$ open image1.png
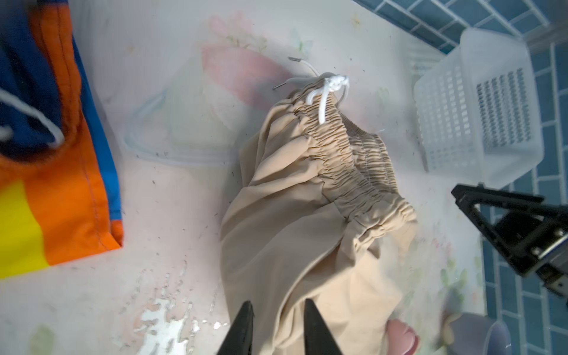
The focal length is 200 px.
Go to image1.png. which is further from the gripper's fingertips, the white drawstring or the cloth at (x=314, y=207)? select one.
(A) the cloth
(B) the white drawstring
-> (B)
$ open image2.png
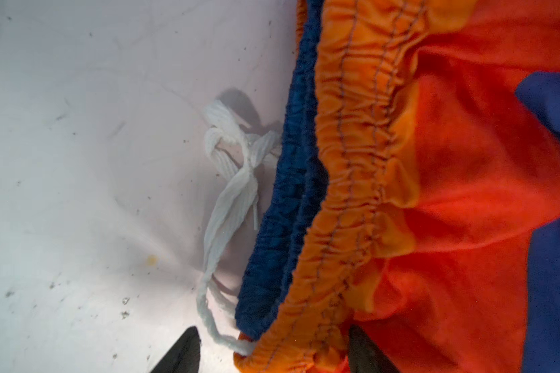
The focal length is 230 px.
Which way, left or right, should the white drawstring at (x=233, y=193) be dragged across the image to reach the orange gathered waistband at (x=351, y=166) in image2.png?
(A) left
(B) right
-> (B)
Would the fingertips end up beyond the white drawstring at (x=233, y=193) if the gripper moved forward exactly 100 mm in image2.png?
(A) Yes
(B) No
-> (A)
